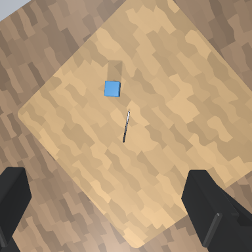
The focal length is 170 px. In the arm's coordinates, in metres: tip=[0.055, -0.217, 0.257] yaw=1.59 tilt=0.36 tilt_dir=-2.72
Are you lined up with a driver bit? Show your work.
Driver bit: pixel (126, 126)
Where the gripper would land: (128, 126)
Error right in the image ≈ -0.003 m
Error up in the image ≈ 0.000 m
Image right, in the arm's axes = (cos(yaw), sin(yaw)) = (cos(1.59), sin(1.59)) = (-0.019, 1.000)
Image up, in the arm's axes = (-sin(yaw), cos(yaw)) = (-1.000, -0.019)
Move = error right × image right + error up × image up = -0.003 × (-0.019, 1.000) + 0.000 × (-1.000, -0.019) = (0.000, -0.003) m
Target = tip + move = (0.055, -0.217) + (0.000, -0.003) = (0.055, -0.220) m
Length of the move = √(0.000² + (-0.003)²) = 0.003 m
Lined up (within 0.02 m)? 0.003 < 0.02, so yes
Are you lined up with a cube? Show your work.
Cube: pixel (112, 88)
Where the gripper would land: (128, 126)
Error right in the image ≈ -0.025 m
Error up in the image ≈ 0.059 m
Image right, in the arm's axes = (cos(yaw), sin(yaw)) = (cos(1.59), sin(1.59)) = (-0.019, 1.000)
Image up, in the arm's axes = (-sin(yaw), cos(yaw)) = (-1.000, -0.019)
Move = error right × image right + error up × image up = -0.025 × (-0.019, 1.000) + 0.059 × (-1.000, -0.019) = (-0.059, -0.026) m
Target = tip + move = (0.055, -0.217) + (-0.059, -0.026) = (-0.004, -0.243) m
Length of the move = √((-0.059)² + (-0.026)²) = 0.064 m
Lined up (within 0.02 m)? 0.064 ≥ 0.02, so no
